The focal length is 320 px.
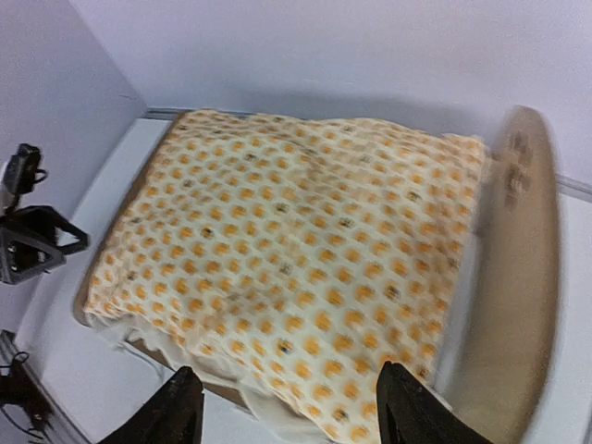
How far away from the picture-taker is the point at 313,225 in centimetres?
30.9

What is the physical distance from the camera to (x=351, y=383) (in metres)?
0.219

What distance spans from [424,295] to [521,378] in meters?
0.119

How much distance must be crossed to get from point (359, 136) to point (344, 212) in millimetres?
117

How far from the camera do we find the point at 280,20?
43.4 cm

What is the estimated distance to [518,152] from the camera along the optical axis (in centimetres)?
23.2

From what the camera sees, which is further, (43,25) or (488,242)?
(43,25)

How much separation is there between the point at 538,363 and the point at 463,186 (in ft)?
0.682

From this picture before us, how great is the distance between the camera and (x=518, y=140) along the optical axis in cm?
23.6

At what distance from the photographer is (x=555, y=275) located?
0.140 meters

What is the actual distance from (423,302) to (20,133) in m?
0.815

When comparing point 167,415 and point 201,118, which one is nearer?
point 167,415

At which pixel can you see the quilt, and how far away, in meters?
(296, 259), 0.293 meters

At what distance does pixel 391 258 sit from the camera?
258 mm

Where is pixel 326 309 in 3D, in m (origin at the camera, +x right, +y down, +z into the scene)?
(0.029, 0.069, 0.246)

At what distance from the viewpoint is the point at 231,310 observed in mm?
284

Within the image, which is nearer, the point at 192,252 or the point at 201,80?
the point at 192,252

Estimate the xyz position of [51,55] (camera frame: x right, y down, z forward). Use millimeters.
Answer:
(-555, -391, 524)
